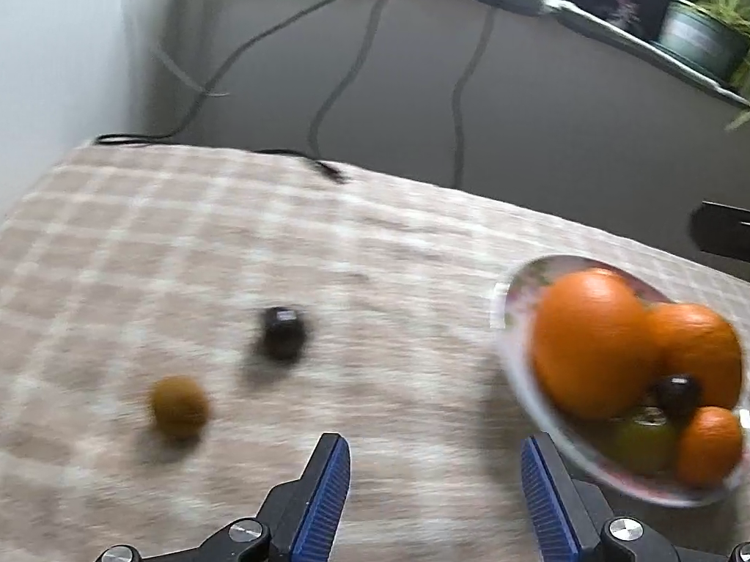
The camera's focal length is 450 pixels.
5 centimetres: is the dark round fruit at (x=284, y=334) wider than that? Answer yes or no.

No

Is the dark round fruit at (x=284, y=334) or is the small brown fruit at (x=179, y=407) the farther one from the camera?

dark round fruit

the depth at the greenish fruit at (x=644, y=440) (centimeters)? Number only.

18

